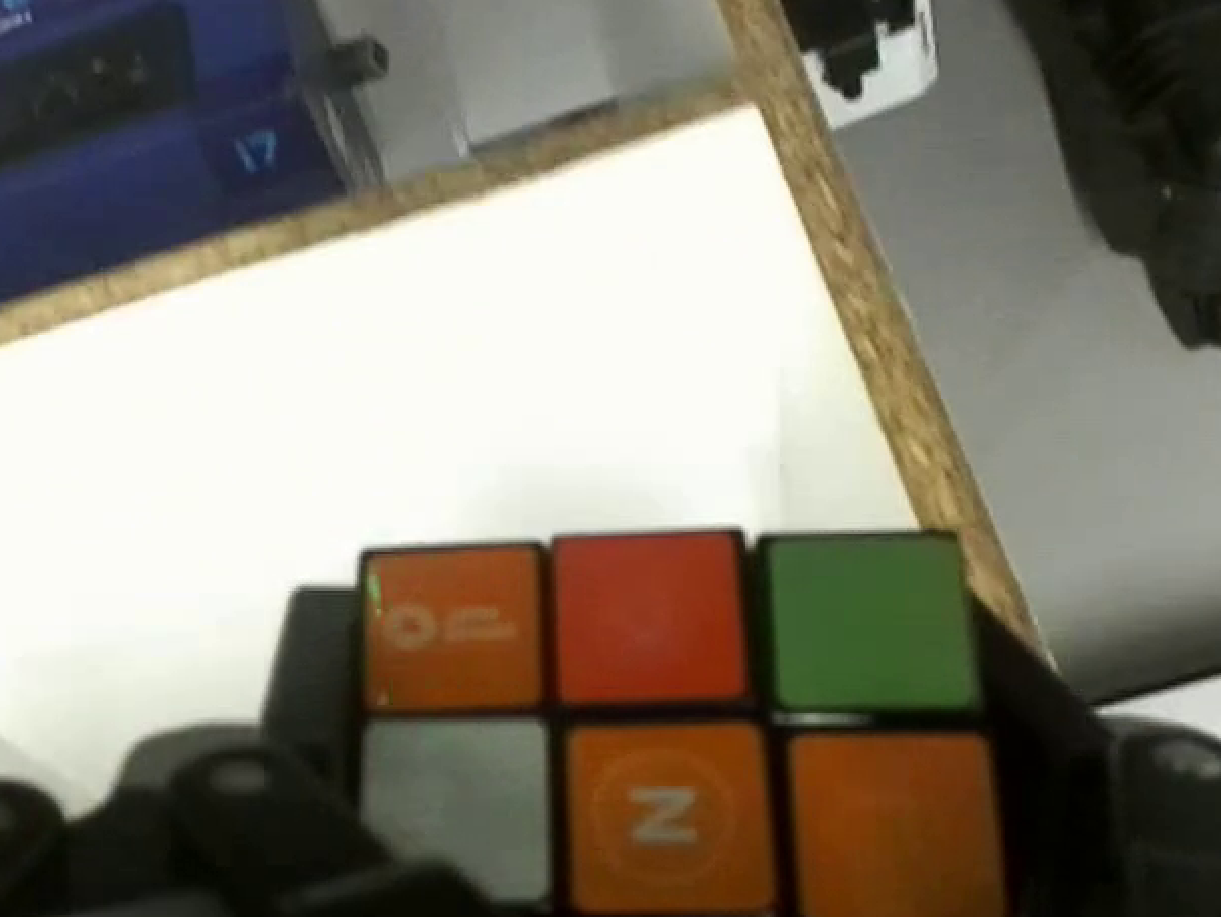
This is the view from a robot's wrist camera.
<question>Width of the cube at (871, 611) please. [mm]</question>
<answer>20mm.</answer>
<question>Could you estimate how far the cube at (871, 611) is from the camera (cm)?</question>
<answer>14.6cm.</answer>
